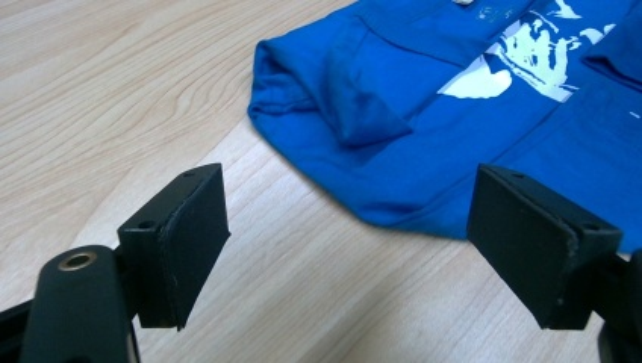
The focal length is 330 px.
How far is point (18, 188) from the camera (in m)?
0.15
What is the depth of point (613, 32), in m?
0.21
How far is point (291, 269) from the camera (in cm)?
13.3
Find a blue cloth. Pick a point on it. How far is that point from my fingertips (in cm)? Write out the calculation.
Where the fingertips would meet: at (350, 187), depth ≈ 11.2 cm
Blue cloth: at (414, 88), depth ≈ 17.5 cm
Forward = object depth - fingertip depth = 17.5 - 11.2 = 6.3 cm
Right of the fingertips ≈ 4.0 cm
Down from the fingertips ≈ -5.2 cm
Total distance = sqrt(forward^2 + right^2 + down^2) = sqrt(6.3^2 + 4.0^2 + (-5.2)^2) = 9.1 cm
